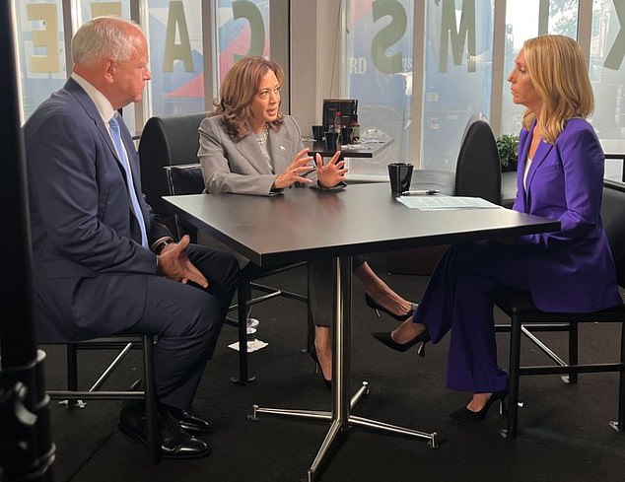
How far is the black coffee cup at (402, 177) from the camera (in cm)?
251.6
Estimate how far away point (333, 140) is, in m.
3.869
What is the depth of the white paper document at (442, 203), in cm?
228.3
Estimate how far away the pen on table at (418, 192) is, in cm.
254.7
